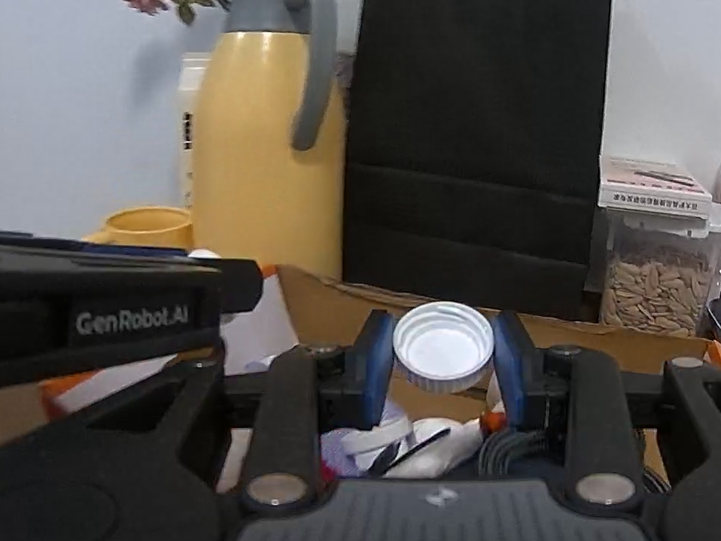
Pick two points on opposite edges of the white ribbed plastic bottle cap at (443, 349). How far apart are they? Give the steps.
True span ≈ 2.2 cm
Endpoints: (443, 302), (443, 393)
Apparent span = 393 − 302 = 91 px
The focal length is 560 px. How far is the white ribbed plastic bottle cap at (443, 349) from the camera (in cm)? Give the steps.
Distance from the camera = focal length × true span ÷ apparent span = 560 × 2.2 ÷ 91 = 13.5 cm
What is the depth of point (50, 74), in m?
0.857
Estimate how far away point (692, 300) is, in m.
0.469
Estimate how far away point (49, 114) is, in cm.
87.2
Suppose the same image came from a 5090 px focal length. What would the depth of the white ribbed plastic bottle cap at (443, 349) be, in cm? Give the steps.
Distance from the camera = focal length × true span ÷ apparent span = 5090 × 2.2 ÷ 91 = 123.1 cm
